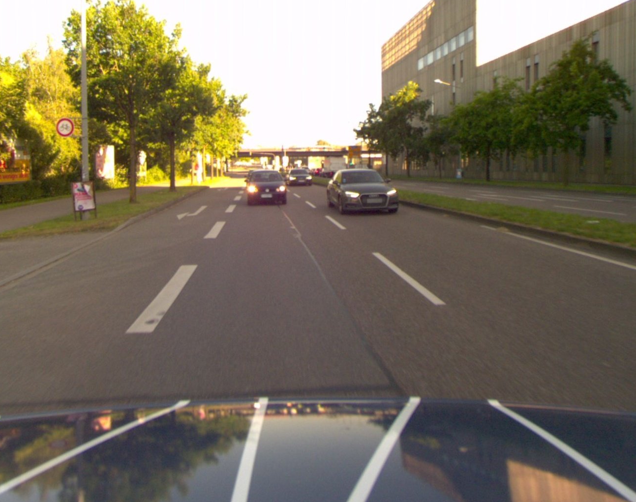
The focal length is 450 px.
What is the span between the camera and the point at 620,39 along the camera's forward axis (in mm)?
34627

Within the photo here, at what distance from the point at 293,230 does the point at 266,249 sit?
7.97 feet

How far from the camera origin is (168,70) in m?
16.8

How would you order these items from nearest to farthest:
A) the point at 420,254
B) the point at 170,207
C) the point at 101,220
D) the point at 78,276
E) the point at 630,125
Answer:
the point at 78,276
the point at 420,254
the point at 101,220
the point at 170,207
the point at 630,125

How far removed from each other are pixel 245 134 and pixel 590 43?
47.6 meters

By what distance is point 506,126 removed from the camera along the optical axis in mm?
37246

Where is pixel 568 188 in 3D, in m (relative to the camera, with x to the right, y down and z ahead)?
(15.34, -4.12, 29.77)

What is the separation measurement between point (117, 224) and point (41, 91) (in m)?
34.0

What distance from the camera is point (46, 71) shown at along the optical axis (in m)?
35.8

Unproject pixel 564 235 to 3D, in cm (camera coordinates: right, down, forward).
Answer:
(445, -37, 894)

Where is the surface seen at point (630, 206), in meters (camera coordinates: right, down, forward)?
(11.35, -1.83, 18.04)

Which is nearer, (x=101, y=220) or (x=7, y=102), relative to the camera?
(x=101, y=220)

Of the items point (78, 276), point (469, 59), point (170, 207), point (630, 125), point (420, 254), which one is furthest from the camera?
point (469, 59)

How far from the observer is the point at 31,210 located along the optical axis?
16.2m

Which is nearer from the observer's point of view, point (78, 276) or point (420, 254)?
point (78, 276)

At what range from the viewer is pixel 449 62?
2439 inches

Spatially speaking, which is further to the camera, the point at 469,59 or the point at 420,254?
the point at 469,59

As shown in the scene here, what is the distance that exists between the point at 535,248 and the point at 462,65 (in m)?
57.2

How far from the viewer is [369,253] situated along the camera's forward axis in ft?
28.4

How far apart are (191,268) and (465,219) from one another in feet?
24.8

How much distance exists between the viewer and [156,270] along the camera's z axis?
24.2ft

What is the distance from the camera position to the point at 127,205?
715 inches

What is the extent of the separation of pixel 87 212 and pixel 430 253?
1003cm
